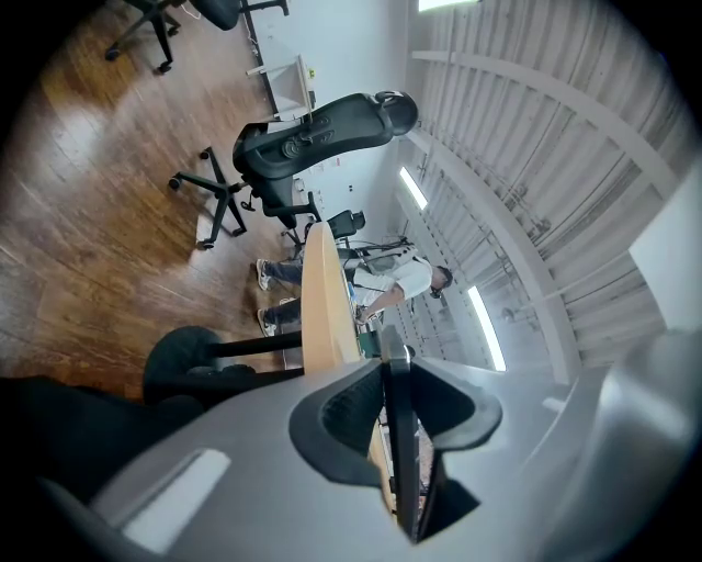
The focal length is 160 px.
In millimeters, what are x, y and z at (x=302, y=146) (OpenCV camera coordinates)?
(-241, -630, 635)

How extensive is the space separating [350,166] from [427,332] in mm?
4930

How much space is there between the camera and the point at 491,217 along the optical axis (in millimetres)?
1713

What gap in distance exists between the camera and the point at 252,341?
726 millimetres

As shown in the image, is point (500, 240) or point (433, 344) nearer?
point (500, 240)

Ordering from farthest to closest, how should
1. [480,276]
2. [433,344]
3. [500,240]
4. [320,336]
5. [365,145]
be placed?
[433,344] > [480,276] > [500,240] > [365,145] > [320,336]

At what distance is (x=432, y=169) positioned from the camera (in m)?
3.040

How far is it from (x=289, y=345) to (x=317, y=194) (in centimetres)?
435.0

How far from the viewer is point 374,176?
158.51 inches

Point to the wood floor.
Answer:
(98, 198)

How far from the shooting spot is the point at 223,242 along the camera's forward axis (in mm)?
951

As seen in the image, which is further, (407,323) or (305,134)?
(407,323)

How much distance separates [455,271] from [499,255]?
1.272 metres

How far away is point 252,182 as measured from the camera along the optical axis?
63.1cm

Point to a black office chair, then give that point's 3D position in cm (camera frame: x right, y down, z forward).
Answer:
(319, 132), at (-16.4, -72.2, 63.8)

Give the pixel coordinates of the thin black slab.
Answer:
(402, 461)

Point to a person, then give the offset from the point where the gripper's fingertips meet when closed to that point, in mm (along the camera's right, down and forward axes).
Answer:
[394, 280], offset (277, -53, 1028)

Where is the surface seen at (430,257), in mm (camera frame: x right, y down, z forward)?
(1900, -571, 3853)

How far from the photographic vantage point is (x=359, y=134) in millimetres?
556

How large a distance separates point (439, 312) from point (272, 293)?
3789 millimetres

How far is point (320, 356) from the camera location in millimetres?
120
